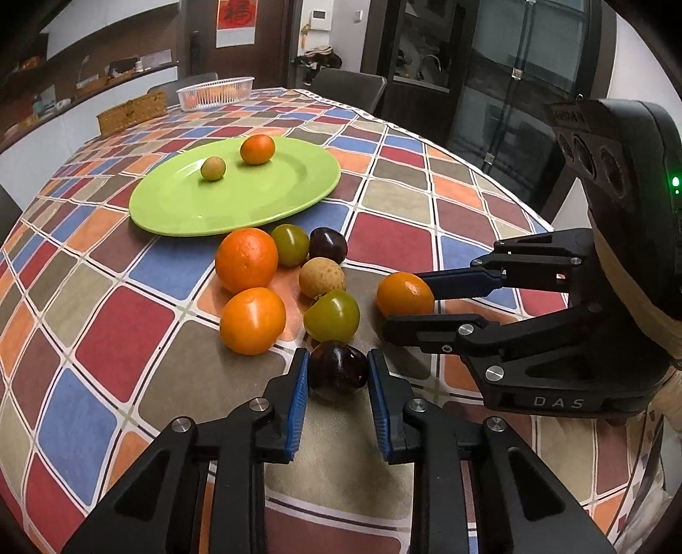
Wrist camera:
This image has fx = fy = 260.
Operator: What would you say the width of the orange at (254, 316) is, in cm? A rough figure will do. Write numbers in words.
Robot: Three centimetres.
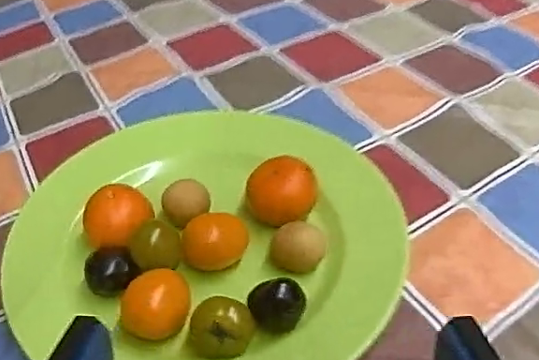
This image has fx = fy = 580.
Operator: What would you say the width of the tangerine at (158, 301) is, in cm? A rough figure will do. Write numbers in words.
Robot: Three centimetres.
